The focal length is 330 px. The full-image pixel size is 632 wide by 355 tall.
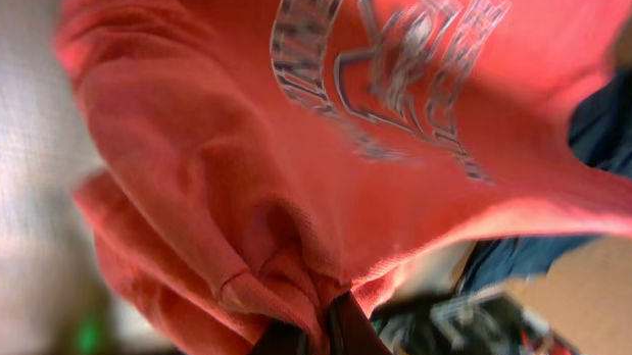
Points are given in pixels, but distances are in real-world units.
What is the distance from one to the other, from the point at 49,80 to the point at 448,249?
22.76 inches

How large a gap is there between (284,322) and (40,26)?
198mm

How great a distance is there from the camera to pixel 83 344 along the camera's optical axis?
277 millimetres

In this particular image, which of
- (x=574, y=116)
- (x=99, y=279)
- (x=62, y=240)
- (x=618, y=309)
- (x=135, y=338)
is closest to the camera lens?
(x=62, y=240)

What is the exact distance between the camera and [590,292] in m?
0.793

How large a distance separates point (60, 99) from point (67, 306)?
0.536 feet

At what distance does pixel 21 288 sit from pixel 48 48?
16.6 cm

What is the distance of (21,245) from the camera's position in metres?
0.214

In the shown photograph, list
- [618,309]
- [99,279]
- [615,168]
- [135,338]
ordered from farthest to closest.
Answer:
[618,309], [615,168], [135,338], [99,279]

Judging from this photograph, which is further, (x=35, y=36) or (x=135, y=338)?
(x=135, y=338)

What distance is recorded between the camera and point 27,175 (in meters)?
0.197

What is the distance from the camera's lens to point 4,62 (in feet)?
0.551

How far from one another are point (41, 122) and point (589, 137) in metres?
0.804

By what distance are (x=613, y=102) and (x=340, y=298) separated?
773 millimetres

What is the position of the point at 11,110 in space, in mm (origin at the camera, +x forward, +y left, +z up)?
(179, 163, 36)

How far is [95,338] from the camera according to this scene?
0.920 feet

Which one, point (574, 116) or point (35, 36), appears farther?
point (574, 116)

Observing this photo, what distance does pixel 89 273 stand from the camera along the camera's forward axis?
0.248 m

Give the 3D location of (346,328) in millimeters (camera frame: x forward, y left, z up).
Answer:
(64, -6, -29)

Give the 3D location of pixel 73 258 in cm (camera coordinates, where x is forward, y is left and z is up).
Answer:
(23.6, 17.3, -5.8)

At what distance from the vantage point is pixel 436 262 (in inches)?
22.83

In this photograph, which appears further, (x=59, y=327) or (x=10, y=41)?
(x=59, y=327)

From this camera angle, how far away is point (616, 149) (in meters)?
0.648
